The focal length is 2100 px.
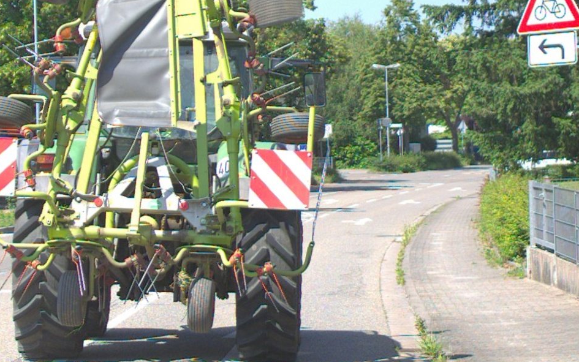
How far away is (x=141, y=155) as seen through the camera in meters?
16.9

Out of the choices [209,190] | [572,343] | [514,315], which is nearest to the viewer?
[209,190]

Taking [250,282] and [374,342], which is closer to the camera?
[250,282]

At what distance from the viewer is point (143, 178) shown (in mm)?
15412

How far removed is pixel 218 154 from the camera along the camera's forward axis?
1506 centimetres

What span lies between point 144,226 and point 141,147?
2349 millimetres

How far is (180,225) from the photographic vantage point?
1676cm

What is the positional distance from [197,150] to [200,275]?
6.65ft

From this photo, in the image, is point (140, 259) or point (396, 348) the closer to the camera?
point (140, 259)

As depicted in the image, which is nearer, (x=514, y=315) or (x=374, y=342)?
(x=374, y=342)

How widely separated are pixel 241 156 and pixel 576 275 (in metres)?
11.4

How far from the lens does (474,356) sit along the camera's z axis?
17706 millimetres

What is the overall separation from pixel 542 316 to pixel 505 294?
3983 mm

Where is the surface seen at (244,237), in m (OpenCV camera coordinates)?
(-0.32, 0.40, 14.77)

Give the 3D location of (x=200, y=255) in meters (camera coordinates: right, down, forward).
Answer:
(-0.63, 0.52, 14.82)

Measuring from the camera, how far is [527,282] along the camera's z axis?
90.4 feet

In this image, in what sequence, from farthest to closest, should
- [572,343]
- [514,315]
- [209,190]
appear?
1. [514,315]
2. [572,343]
3. [209,190]

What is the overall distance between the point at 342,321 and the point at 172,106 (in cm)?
787

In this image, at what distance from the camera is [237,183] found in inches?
643

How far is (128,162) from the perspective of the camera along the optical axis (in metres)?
16.8

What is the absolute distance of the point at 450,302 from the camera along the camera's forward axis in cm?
2468

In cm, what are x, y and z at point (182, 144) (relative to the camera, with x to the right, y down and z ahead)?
(-85, -29, 1683)

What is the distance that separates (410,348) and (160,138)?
4.75 metres
